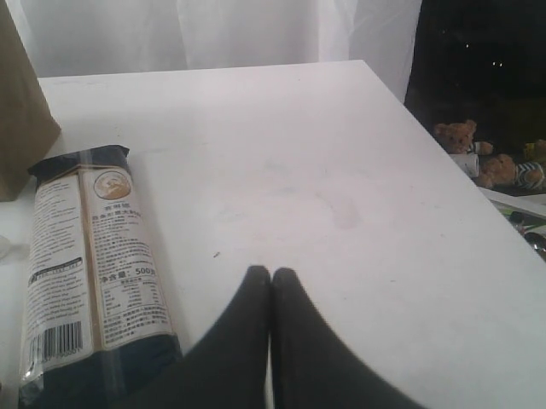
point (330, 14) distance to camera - 0.77 meters
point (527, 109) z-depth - 1.95 meters
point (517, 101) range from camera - 2.00 meters
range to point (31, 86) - 0.46 meters
